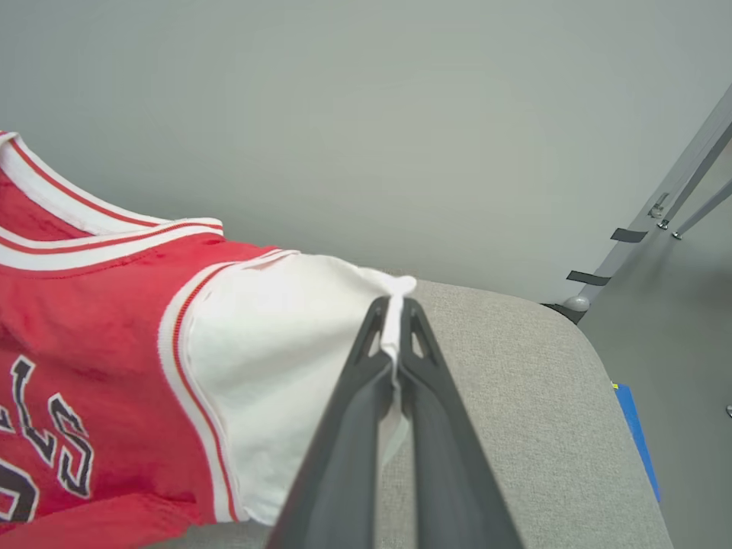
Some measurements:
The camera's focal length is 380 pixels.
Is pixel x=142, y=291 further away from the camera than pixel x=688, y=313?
nope
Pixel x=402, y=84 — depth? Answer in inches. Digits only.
17.2
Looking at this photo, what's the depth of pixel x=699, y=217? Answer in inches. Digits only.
50.9
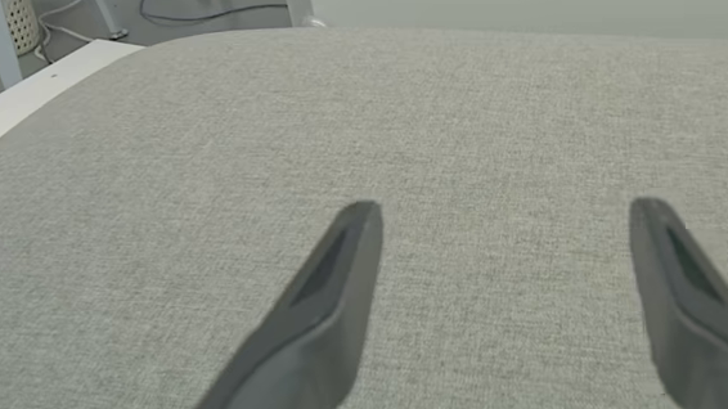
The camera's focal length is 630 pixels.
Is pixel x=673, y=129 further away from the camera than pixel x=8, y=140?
nope
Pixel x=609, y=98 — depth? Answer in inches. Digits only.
11.3
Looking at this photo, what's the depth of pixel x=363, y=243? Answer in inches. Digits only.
3.7
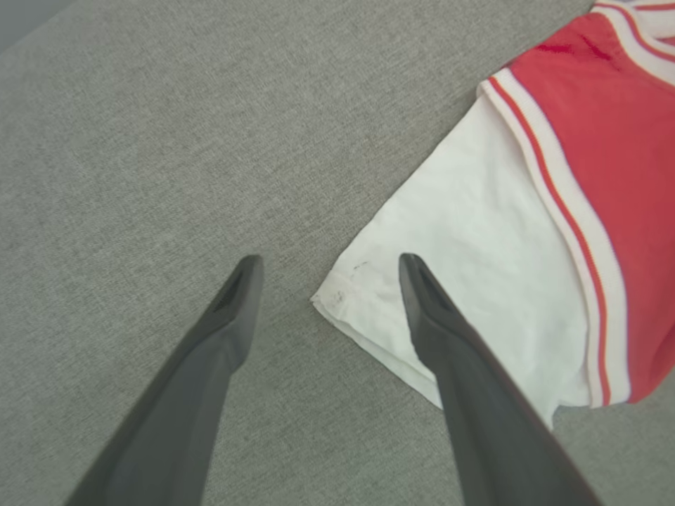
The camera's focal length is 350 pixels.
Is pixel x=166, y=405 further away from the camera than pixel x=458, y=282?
nope
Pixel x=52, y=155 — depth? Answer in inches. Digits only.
6.2
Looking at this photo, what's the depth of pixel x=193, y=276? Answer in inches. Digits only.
6.2
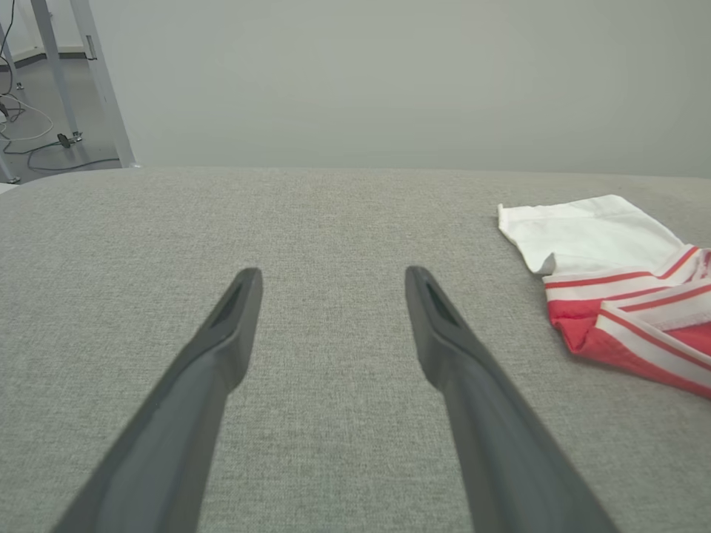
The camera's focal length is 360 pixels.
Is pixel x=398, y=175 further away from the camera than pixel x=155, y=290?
yep
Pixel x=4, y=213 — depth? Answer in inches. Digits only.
11.6
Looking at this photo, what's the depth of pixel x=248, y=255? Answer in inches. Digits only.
10.0
